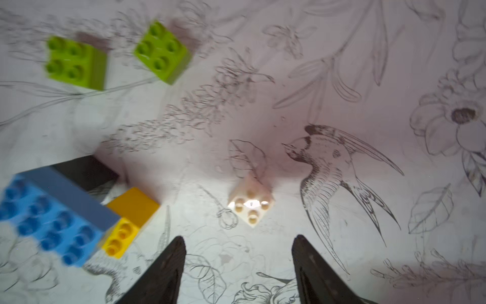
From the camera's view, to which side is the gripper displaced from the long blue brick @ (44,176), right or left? right
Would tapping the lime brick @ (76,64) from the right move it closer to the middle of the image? no
